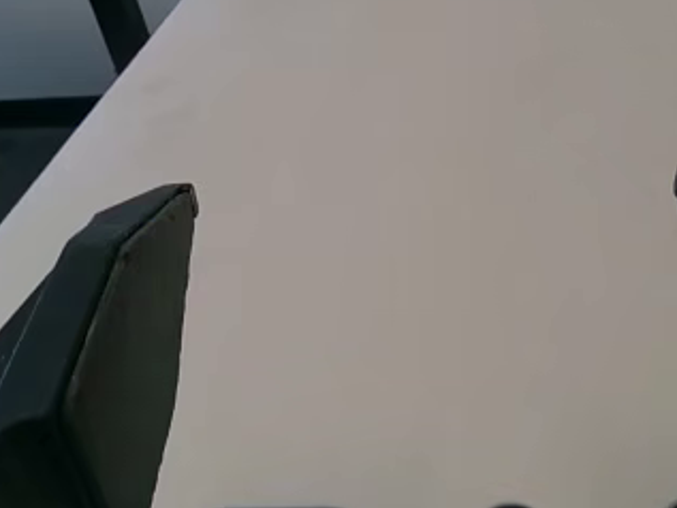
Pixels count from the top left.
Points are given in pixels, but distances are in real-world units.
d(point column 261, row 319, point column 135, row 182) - 12.0 centimeters
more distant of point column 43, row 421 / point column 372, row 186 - point column 372, row 186
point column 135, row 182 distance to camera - 37.7 centimeters
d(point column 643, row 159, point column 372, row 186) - 10.6 centimeters
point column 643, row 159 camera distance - 31.7 centimeters
